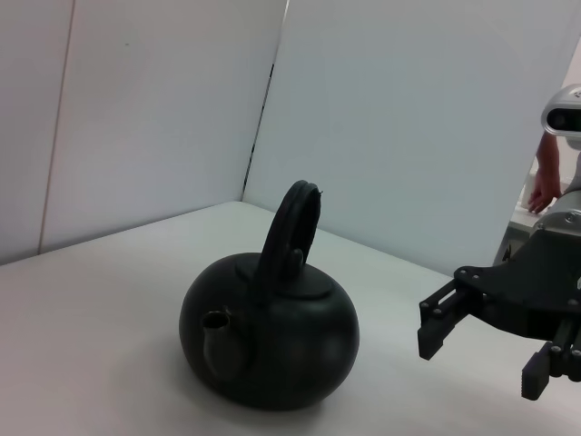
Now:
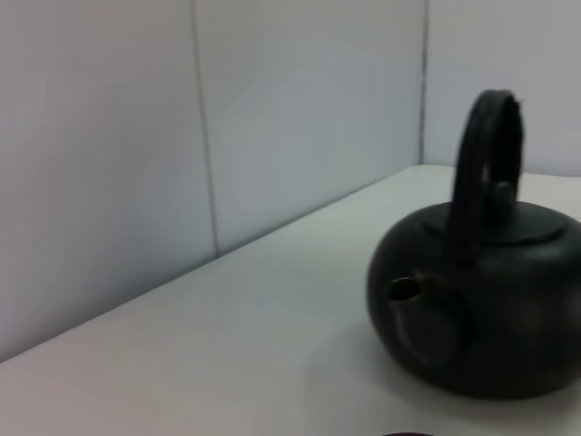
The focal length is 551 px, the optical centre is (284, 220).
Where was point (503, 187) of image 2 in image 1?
[297, 253]
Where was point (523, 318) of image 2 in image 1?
[291, 352]
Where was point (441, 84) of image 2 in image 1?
[272, 137]
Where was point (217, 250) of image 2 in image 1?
[40, 246]
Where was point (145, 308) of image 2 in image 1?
out of view
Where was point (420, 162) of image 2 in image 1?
[241, 197]
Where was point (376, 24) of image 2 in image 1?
[230, 75]
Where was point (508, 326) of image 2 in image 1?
[280, 356]
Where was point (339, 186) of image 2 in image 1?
[168, 206]
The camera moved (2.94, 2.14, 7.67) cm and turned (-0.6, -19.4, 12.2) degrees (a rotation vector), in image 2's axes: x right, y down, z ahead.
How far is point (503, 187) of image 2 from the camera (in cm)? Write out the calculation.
In image 1: (297, 253)
Lens distortion: small
With the camera's turn undone = (297, 253) rotated by (0.6, 19.4, -12.2) degrees = (498, 225)
Shift in y = 225 − 187 = 38 px
Pixels from centre = 225 − 220 = 5 px
Depth = (focal length × move down − pixels from centre × move ahead) ÷ shift = (551 × 2.14 − 5 × 7.67) ÷ 38 = (1179.14 − 38.35) ÷ 38 = 1140.79 ÷ 38 = 30.0 cm
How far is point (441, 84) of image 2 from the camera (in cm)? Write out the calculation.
In image 1: (272, 137)
Lens distortion: small
With the camera's turn undone = (272, 137) rotated by (0.6, 19.4, -12.2) degrees = (444, 111)
Shift in y = 111 − 84 = 27 px
Pixels from centre = 111 − 220 = -109 px
Depth = (focal length × move down − pixels from centre × move ahead) ÷ shift = (551 × 2.14 − (-109) × 7.67) ÷ 27 = (1179.14 − (-836.03)) ÷ 27 = 2015.17 ÷ 27 = 74.6 cm
